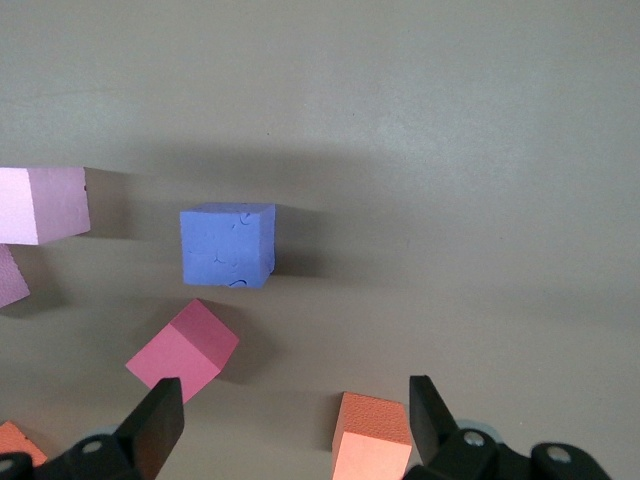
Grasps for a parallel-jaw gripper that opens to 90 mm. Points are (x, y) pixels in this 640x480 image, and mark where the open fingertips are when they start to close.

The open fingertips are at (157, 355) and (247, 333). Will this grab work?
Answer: No

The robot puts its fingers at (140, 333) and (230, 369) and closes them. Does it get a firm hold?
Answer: Yes

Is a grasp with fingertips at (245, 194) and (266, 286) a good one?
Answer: Yes

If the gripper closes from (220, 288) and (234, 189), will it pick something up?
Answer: Yes

